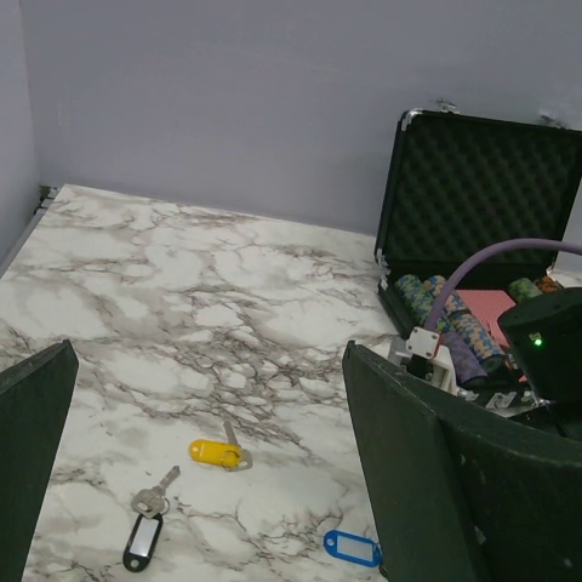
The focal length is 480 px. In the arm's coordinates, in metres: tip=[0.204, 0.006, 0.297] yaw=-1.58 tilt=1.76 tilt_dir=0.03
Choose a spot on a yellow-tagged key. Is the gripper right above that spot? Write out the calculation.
Yellow-tagged key: at (227, 455)
Spot straight below the gripper: below the picture
Gap right in the picture ≈ 0.049 m
Gap up in the picture ≈ 0.143 m
Picture right, in the arm's axes = (cos(yaw), sin(yaw)) = (cos(-1.58), sin(-1.58)) = (-0.009, -1.000)
Picture up, in the arm's axes = (-sin(yaw), cos(yaw)) = (1.000, -0.009)
Move = gap right × picture right + gap up × picture up = 0.049 × (-0.009, -1.000) + 0.143 × (1.000, -0.009) = (0.143, -0.050) m
New position = tip + move = (0.204, 0.006) + (0.143, -0.050) = (0.347, -0.044) m
Length of the move = √(0.143² + (-0.050)²) = 0.151 m
Lined up (within 0.02 m)? 0.151 ≥ 0.02, so no
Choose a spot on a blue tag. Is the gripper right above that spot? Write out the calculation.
Blue tag: at (344, 546)
Spot straight below the gripper: below the picture
Gap right in the picture ≈ 0.150 m
Gap up in the picture ≈ 0.071 m
Picture right, in the arm's axes = (cos(yaw), sin(yaw)) = (cos(-1.58), sin(-1.58)) = (-0.009, -1.000)
Picture up, in the arm's axes = (-sin(yaw), cos(yaw)) = (1.000, -0.009)
Move = gap right × picture right + gap up × picture up = 0.150 × (-0.009, -1.000) + 0.071 × (1.000, -0.009) = (0.070, -0.151) m
New position = tip + move = (0.204, 0.006) + (0.070, -0.151) = (0.274, -0.145) m
Length of the move = √(0.070² + (-0.151)²) = 0.166 m
Lined up (within 0.02 m)? 0.166 ≥ 0.02, so no
